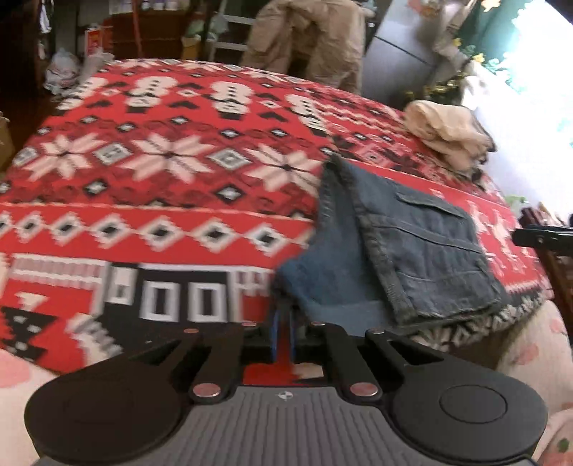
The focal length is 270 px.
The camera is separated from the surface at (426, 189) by 0.377 m.
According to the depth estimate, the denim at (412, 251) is 0.227 m from the camera.
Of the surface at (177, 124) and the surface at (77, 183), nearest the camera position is the surface at (77, 183).
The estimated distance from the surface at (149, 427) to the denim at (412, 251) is 0.238 m.
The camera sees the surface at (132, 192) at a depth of 0.207 m.
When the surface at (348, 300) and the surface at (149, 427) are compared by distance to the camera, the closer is the surface at (149, 427).
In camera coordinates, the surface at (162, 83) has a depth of 0.336 m.
